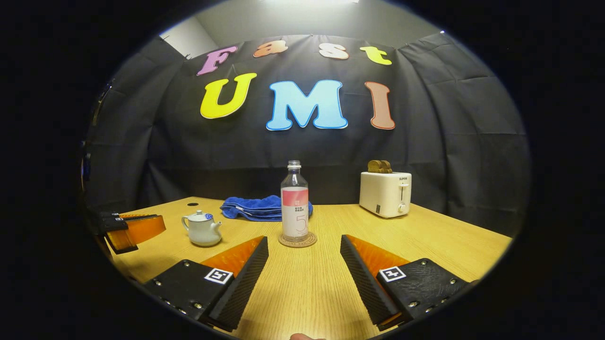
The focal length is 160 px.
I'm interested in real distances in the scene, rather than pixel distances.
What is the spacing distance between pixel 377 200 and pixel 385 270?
1.522 feet

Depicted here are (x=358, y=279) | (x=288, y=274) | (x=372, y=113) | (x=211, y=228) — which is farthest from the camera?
(x=372, y=113)

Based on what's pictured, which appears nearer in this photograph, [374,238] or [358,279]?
[358,279]

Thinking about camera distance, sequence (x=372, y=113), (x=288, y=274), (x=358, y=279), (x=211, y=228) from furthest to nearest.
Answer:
(x=372, y=113)
(x=211, y=228)
(x=288, y=274)
(x=358, y=279)

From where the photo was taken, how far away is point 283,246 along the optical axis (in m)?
0.310

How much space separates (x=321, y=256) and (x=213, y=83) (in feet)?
3.576

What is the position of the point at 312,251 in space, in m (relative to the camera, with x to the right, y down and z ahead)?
(0.019, 0.189, 0.285)

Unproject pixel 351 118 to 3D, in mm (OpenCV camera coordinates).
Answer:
(230, -297, 653)

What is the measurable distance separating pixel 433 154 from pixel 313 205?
742mm

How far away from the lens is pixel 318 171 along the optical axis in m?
0.671

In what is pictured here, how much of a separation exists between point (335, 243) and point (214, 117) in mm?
838

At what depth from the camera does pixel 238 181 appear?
2.249ft

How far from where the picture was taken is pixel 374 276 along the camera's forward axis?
69 millimetres

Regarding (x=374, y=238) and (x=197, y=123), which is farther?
(x=197, y=123)

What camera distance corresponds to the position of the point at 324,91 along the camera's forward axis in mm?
649

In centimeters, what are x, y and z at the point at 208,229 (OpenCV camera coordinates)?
(-21.0, 14.1, 26.8)

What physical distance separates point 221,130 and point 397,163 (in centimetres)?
91.2

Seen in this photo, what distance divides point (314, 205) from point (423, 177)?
1.997 ft

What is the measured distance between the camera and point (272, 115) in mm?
663

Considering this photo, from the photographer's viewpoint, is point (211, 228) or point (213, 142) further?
point (213, 142)

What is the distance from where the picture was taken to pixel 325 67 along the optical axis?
2.151ft

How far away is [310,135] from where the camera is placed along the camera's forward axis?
0.661m

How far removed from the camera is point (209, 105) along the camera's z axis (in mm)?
662
